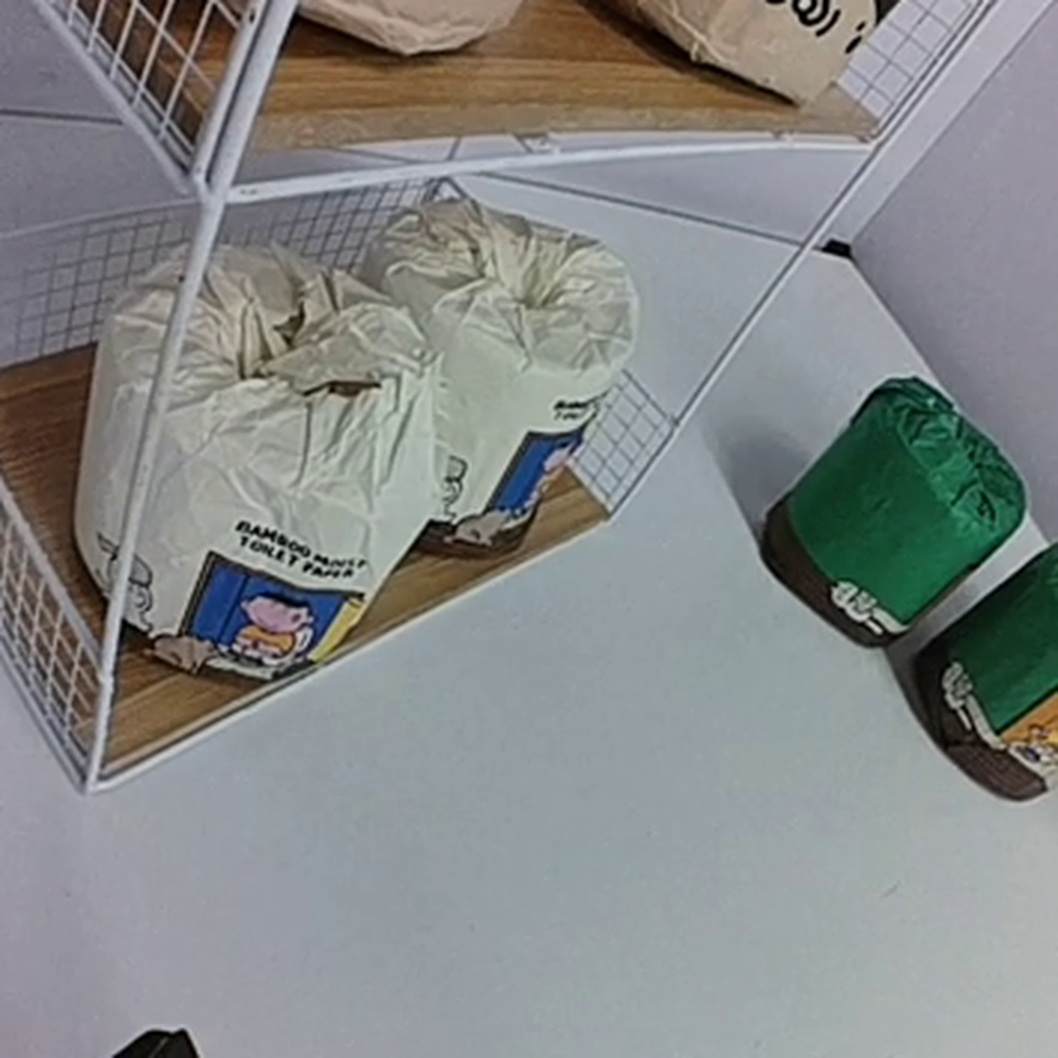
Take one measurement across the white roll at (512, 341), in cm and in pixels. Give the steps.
Actual span ≈ 12.2 cm
Edges: (484, 207), (544, 487)
Span in pixels = √((544 - 484)² + (487 - 207)²) = 286 px
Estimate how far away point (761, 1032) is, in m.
0.395
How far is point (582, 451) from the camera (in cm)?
56.0
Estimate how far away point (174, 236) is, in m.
0.496
